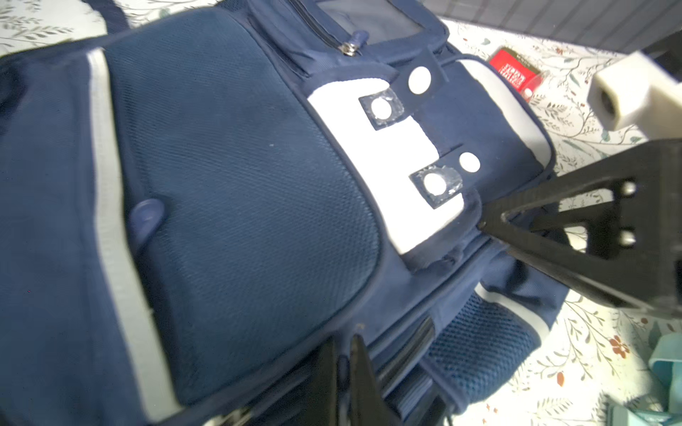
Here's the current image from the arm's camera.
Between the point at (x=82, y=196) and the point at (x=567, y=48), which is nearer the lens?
the point at (x=82, y=196)
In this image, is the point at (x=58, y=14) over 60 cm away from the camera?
no
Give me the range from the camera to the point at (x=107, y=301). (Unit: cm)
8.8 cm
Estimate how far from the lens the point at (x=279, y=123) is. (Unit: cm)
13.6 cm
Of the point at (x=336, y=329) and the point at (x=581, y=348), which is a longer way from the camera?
the point at (x=581, y=348)
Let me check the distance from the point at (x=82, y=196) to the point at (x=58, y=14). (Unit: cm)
31.0 cm
